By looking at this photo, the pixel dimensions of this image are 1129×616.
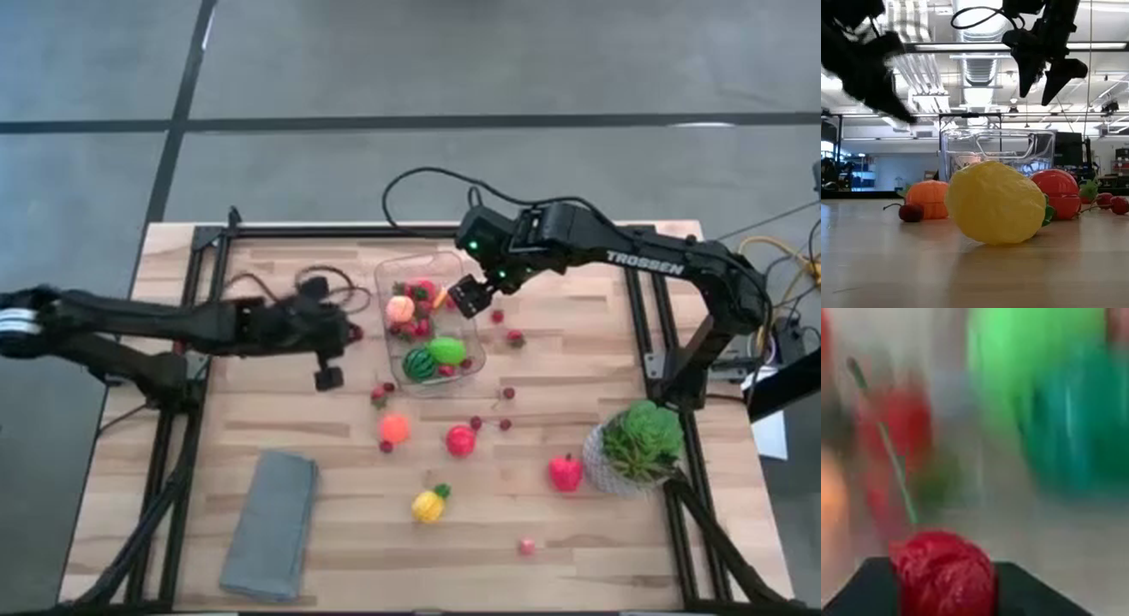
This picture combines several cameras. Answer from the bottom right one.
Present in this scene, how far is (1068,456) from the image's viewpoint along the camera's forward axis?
0.219 metres

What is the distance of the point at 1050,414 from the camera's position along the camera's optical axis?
8.80 inches

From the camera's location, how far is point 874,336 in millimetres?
325

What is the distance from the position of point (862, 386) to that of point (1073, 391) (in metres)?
0.118

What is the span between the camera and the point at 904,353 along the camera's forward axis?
0.317m

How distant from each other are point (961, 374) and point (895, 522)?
84mm

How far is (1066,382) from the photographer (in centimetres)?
22.3

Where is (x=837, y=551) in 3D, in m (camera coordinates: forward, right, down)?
(0.248, -0.052, 0.033)

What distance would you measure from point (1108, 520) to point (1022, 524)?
0.032 meters

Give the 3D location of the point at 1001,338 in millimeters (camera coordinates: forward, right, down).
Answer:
(260, 9, -46)

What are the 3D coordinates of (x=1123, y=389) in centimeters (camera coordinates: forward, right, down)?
(21.5, 4.4, -2.2)

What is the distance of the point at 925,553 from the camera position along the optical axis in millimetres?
98

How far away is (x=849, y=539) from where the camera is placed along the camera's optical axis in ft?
0.832

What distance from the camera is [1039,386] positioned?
0.232 metres

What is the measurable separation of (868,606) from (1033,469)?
156 millimetres

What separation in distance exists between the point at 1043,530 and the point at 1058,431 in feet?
0.181

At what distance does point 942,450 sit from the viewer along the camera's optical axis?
0.287 metres

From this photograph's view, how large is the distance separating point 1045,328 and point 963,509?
0.248 ft
